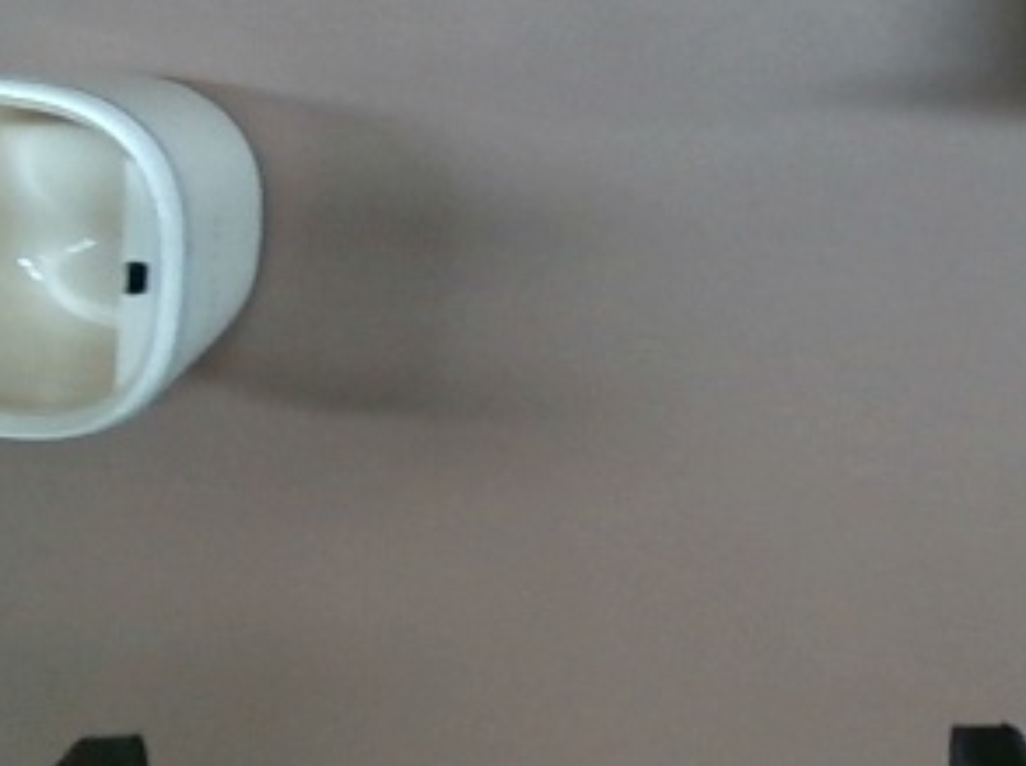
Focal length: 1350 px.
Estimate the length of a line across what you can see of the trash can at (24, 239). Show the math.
True size ≈ 13.1 cm
Endpoints: (24, 82), (24, 438)
Size in the image = 438 - 82 = 356 px
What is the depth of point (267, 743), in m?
0.655
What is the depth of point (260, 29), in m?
0.591
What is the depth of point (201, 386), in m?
0.621
